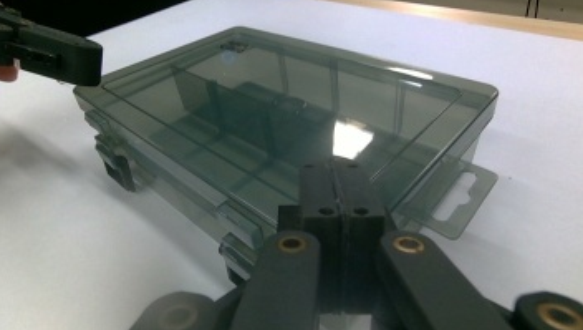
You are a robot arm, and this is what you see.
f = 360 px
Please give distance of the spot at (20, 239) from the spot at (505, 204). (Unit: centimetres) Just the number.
25.4

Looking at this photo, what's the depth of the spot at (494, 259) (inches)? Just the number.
6.0

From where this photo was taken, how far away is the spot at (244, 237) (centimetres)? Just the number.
12.7

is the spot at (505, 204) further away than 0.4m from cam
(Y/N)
N.

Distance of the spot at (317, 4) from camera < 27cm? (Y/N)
N.

